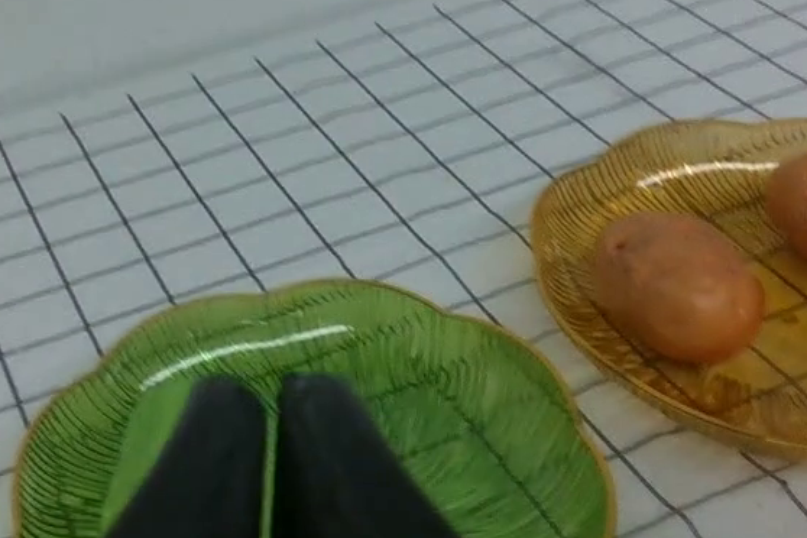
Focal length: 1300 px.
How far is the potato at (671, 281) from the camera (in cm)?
59.3
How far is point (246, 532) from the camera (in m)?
0.09
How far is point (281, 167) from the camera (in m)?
0.80
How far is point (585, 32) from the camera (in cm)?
90.8
